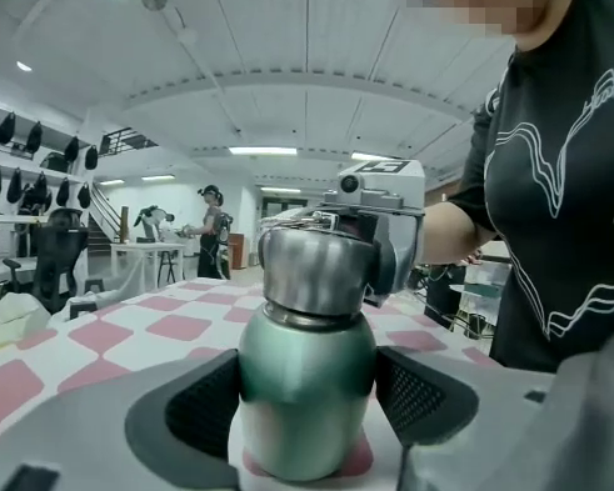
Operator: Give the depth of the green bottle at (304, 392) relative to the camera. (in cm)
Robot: I'd estimate 5.9 cm.
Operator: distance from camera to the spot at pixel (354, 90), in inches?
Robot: Roughly 70.6 in.
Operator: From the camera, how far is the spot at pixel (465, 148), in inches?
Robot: Somewhere near 102.7 in.
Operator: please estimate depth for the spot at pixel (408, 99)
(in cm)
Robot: The camera is 179.4 cm from the spot at pixel (408, 99).
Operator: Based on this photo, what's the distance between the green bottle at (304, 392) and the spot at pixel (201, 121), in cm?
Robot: It comes to 388.7 cm.
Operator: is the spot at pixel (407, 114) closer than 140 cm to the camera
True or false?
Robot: False
